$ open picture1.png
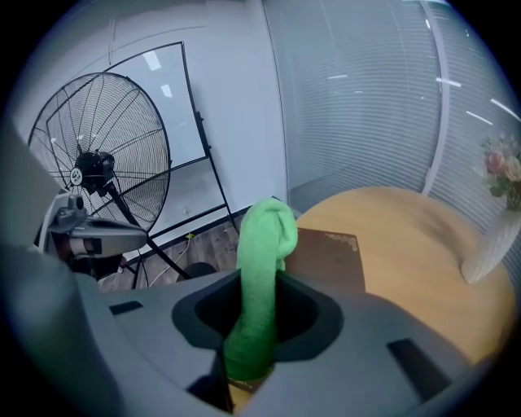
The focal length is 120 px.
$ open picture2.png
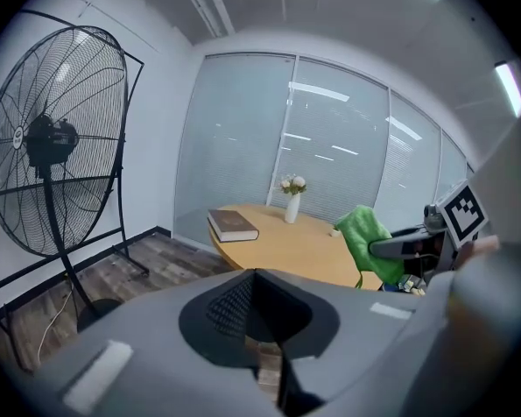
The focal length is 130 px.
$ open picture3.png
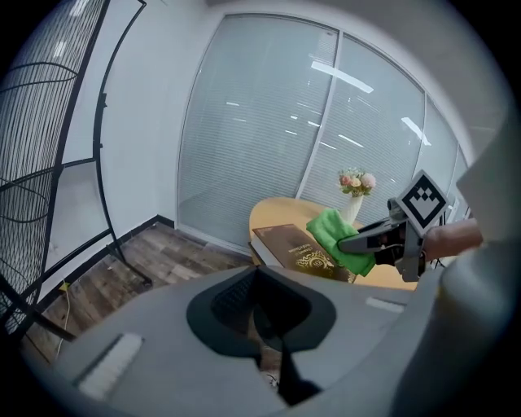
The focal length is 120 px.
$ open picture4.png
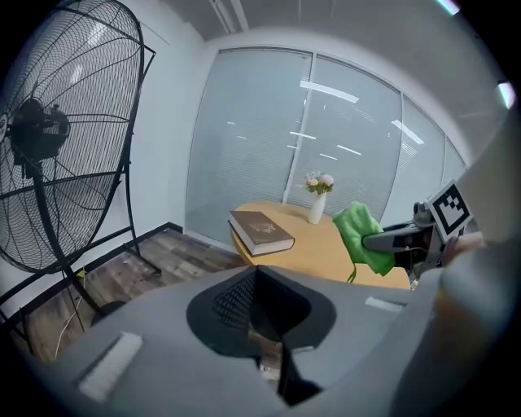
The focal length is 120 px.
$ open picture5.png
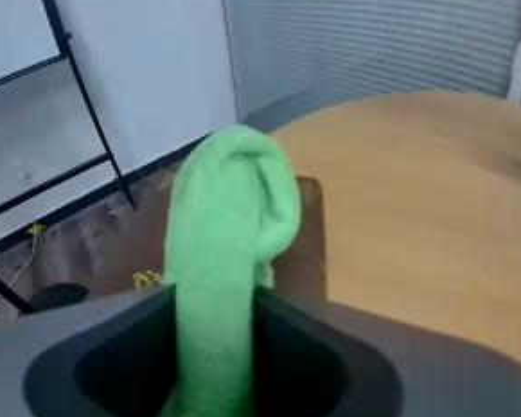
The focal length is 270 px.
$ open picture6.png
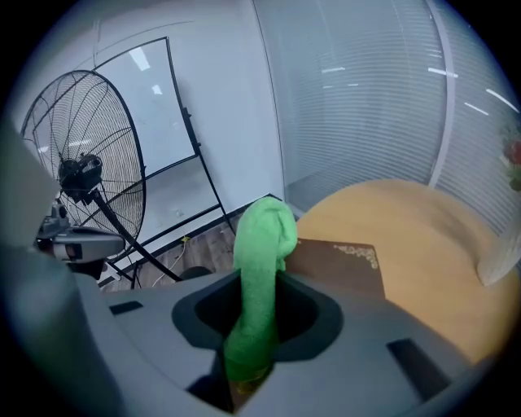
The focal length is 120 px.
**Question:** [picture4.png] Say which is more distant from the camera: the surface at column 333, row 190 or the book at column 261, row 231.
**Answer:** The surface at column 333, row 190

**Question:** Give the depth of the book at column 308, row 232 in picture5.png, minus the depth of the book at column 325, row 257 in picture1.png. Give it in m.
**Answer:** 0.055 m

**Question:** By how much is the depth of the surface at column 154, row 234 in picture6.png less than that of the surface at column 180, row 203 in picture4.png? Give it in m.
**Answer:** 0.304 m

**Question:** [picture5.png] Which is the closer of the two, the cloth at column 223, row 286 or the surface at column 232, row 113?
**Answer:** The cloth at column 223, row 286

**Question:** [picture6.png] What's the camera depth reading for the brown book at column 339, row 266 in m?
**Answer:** 0.110 m

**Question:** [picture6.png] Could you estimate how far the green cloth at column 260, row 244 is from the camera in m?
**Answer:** 0.093 m

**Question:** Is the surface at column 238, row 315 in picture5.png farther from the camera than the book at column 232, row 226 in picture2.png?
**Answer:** No

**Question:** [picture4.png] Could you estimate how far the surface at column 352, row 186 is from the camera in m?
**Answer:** 1.005 m

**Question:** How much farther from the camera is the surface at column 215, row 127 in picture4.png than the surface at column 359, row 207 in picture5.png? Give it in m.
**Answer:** 0.821 m

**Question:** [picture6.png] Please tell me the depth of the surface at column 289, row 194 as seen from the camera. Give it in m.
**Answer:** 1.303 m

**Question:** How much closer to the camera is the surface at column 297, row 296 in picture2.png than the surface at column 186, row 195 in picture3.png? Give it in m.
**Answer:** 1.032 m

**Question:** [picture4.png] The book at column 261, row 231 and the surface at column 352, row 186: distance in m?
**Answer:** 1.107 m

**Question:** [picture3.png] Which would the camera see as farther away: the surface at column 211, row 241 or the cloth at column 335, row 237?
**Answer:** The surface at column 211, row 241

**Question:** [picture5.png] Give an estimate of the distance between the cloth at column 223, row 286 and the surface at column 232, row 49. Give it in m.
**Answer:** 1.281 m

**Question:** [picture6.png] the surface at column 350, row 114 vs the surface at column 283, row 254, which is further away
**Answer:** The surface at column 350, row 114

